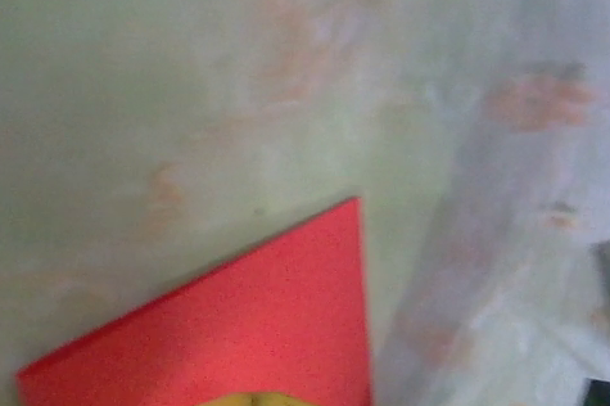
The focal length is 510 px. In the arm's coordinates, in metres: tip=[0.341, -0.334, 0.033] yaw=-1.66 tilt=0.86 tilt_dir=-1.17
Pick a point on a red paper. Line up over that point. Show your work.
Red paper: pixel (272, 320)
Spot straight below the gripper: (192, 356)
Offset right in the image ≈ 0.025 m
Offset up in the image ≈ 0.002 m
Image right, in the arm's axes = (cos(yaw), sin(yaw)) = (cos(-1.66), sin(-1.66)) = (-0.089, -0.996)
Image up, in the arm's axes = (-sin(yaw), cos(yaw)) = (0.996, -0.089)
Move = offset right * image right + offset up * image up = 0.025 * (-0.089, -0.996) + 0.002 * (0.996, -0.089) = (0.000, -0.025) m
New position = tip + move = (0.341, -0.334) + (0.000, -0.025) = (0.341, -0.359) m
Length of the move = sqrt(0.000^2 + (-0.025)^2) = 0.025 m
Lined up before the move (within 0.02 m)? 0.025 >= 0.02, so no
